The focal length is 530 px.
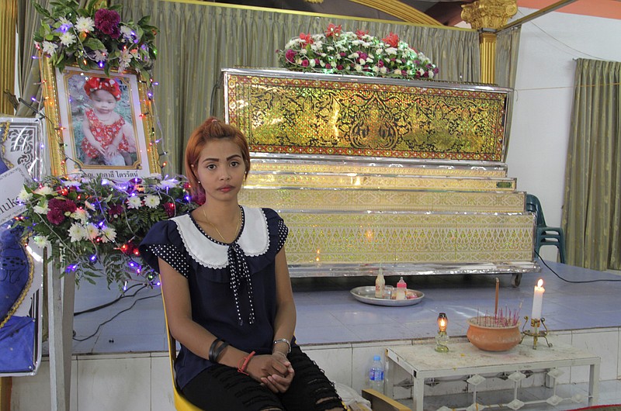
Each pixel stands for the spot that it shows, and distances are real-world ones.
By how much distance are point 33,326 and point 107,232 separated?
651 mm

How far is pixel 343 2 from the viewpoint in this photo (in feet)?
22.4

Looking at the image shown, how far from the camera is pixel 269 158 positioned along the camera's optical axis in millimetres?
4125

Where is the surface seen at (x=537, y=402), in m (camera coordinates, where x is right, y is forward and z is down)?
(1.20, 2.82, 1.05)

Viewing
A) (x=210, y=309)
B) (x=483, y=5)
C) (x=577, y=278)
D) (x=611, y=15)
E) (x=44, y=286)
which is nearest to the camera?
(x=210, y=309)

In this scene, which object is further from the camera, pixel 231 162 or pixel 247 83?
pixel 247 83

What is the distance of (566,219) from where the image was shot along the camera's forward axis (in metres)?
7.41

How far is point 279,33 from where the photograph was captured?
20.3 feet

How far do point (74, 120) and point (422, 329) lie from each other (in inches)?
84.0

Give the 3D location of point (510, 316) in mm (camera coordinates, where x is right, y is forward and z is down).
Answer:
(1141, 3031, 631)

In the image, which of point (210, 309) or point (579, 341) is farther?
point (579, 341)

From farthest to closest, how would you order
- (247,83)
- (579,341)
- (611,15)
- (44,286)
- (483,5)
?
(611,15), (483,5), (247,83), (579,341), (44,286)

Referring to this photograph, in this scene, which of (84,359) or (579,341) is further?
(579,341)

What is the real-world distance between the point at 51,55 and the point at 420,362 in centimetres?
217

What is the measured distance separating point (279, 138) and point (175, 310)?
2.65m

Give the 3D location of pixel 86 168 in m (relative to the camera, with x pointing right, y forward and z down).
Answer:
(-1.00, 2.37, -0.16)

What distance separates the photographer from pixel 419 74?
4.50m

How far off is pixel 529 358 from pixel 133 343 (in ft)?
6.44

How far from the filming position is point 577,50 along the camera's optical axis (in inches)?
292

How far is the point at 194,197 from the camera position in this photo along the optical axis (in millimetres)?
2199

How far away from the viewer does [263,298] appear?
1.78 meters

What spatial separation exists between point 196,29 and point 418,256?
3630 millimetres

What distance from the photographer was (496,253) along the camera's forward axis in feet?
14.0
